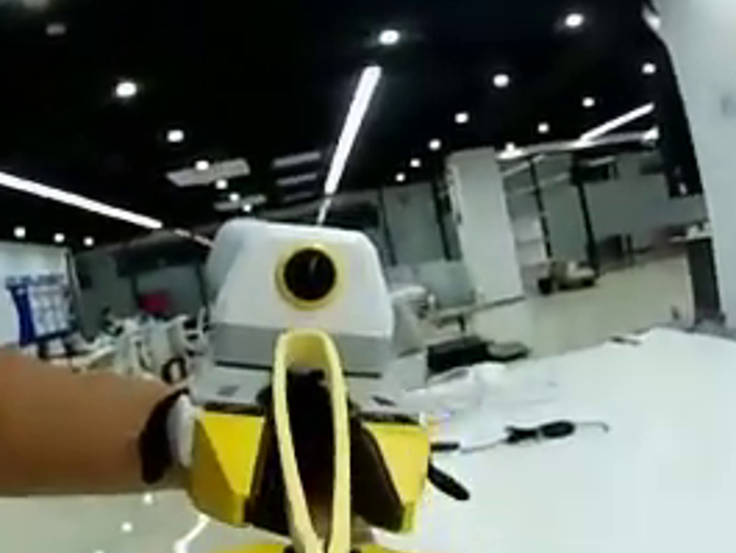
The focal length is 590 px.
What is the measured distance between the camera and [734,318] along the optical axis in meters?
2.784

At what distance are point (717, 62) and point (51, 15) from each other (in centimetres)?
351.4

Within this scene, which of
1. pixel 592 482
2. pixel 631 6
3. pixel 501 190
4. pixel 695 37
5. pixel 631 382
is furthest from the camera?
pixel 501 190

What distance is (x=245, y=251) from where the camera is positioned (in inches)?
10.09

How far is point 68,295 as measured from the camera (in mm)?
5219

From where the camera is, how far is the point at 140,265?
5.270 meters

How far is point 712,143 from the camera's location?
2740mm

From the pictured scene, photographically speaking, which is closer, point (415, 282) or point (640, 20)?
point (640, 20)

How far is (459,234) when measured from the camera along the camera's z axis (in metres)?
5.689

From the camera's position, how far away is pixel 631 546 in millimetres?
632

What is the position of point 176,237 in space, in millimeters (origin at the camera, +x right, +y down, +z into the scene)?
(-1793, -371, 5286)

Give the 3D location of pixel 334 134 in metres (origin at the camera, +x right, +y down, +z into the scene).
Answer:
(-0.296, -1.295, 5.240)

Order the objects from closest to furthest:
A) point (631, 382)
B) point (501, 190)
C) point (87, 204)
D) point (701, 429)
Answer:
point (701, 429), point (631, 382), point (87, 204), point (501, 190)

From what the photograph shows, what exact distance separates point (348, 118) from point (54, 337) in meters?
3.400

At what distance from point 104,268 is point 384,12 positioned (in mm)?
3608

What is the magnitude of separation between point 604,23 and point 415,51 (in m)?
1.492

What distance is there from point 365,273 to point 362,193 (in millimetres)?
5722

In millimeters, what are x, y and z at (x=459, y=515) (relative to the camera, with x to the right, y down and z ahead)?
(146, 368, 847)

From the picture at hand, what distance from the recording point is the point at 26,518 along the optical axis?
3118mm

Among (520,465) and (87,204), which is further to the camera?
(87,204)

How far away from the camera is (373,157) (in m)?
5.581

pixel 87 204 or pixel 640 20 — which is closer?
pixel 640 20

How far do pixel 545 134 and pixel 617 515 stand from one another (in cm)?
503.5
